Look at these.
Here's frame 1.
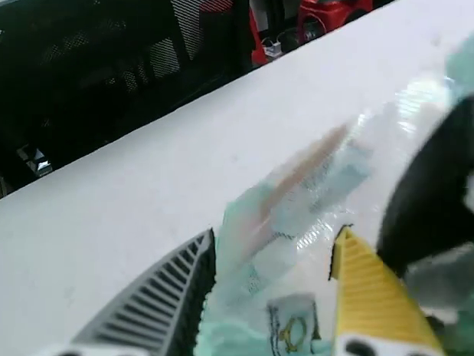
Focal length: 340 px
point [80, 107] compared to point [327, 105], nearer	point [327, 105]
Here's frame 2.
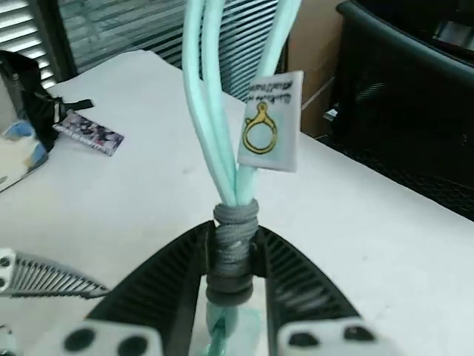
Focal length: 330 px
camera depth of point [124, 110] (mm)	612
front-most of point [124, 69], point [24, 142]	point [24, 142]
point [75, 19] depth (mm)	652
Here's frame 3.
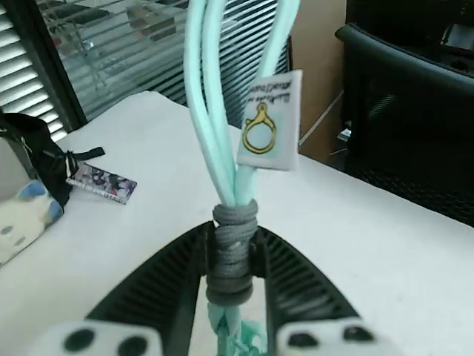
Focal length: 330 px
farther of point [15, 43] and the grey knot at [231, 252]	point [15, 43]
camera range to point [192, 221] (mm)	508
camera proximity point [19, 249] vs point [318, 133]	point [19, 249]
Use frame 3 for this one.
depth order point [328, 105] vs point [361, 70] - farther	point [328, 105]
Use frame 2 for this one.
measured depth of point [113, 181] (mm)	503
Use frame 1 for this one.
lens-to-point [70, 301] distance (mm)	291
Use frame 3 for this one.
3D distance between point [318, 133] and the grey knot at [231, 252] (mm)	1346
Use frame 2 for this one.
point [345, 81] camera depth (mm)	675
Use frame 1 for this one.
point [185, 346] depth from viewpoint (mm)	93
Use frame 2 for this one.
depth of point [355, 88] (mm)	652
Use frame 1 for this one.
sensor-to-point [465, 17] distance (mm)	485
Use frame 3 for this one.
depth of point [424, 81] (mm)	453
